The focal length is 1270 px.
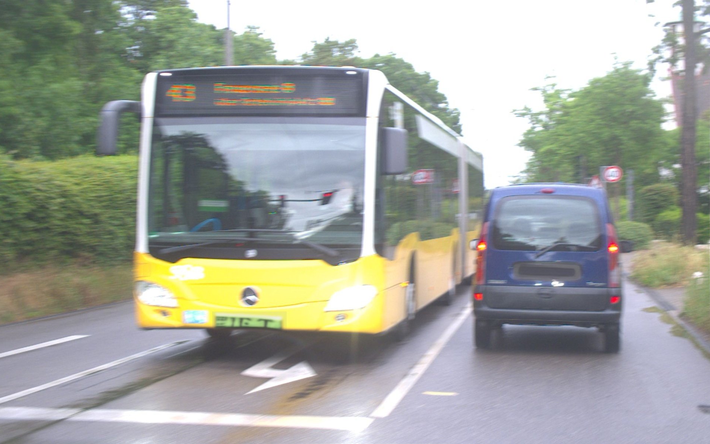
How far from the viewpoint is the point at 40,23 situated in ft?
121

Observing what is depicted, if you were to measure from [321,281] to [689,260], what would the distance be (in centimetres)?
1446

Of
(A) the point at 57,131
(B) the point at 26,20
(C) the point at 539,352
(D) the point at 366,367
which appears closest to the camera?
(D) the point at 366,367

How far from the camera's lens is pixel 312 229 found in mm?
12450

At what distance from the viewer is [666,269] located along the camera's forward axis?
82.9ft

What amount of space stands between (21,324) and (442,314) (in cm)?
582

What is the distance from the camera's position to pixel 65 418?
28.6 feet

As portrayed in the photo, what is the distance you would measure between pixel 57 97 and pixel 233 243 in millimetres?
23092

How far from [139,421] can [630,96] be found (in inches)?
1671

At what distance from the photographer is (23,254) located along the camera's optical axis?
19.6 meters

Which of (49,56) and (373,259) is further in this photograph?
(49,56)

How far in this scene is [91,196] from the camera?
21.2 m

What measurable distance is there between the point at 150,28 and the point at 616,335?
65133 mm

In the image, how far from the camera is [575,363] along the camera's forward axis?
12257 mm

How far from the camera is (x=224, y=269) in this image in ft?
40.9

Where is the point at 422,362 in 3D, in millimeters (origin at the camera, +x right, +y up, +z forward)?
(662, -1373, 12516)

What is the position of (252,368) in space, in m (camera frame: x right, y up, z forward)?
(-0.95, -1.34, 11.78)

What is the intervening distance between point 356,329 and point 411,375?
3.97 ft

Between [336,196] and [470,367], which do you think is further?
[336,196]

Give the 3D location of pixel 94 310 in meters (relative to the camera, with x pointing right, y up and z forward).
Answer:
(-4.11, -1.38, 20.06)

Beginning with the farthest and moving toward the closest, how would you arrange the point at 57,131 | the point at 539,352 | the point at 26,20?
the point at 26,20
the point at 57,131
the point at 539,352

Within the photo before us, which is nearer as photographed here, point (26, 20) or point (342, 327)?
point (342, 327)

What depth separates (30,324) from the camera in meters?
17.2
